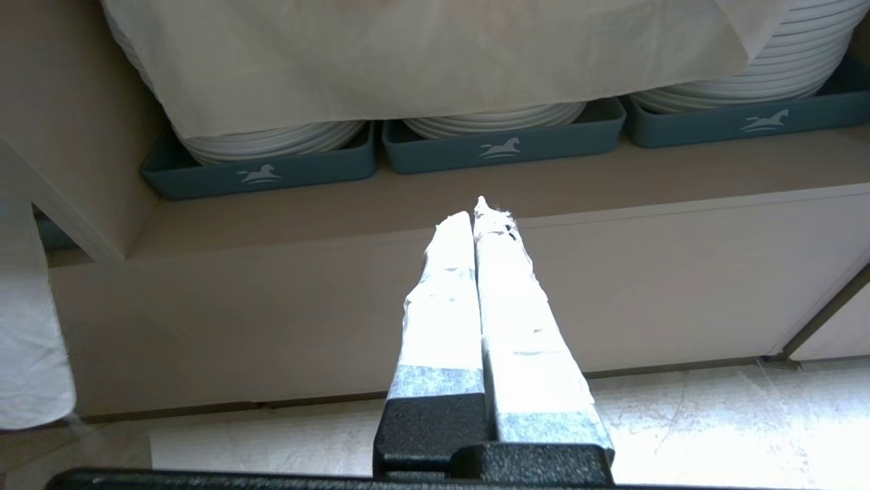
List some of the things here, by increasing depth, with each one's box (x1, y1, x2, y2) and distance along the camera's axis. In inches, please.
1. beige cloth: [103, 0, 790, 137]; 15.0 in
2. stack of white plates: [631, 0, 870, 113]; 15.6 in
3. teal plastic tray: [621, 59, 870, 148]; 17.3 in
4. white cloth: [0, 197, 75, 429]; 17.3 in
5. stack of white plates: [404, 102, 586, 139]; 17.4 in
6. teal plastic tray: [382, 99, 626, 174]; 17.6 in
7. stack of white plates: [180, 121, 365, 165]; 18.1 in
8. teal plastic tray: [141, 122, 377, 200]; 18.9 in

